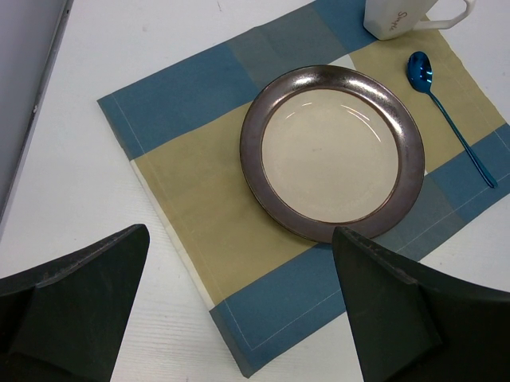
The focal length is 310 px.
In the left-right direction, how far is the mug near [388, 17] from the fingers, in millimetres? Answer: 178 millimetres right
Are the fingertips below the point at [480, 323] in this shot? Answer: no
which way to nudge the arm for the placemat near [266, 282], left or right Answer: right
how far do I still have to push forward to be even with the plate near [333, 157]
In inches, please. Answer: roughly 7.8 inches
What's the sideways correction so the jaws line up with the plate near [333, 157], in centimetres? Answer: 10.5 centimetres right
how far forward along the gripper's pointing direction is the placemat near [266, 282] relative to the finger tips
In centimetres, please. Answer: roughly 6.7 centimetres
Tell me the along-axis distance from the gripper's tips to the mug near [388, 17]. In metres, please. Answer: roughly 0.344 metres
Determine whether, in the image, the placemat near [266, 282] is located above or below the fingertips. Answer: below
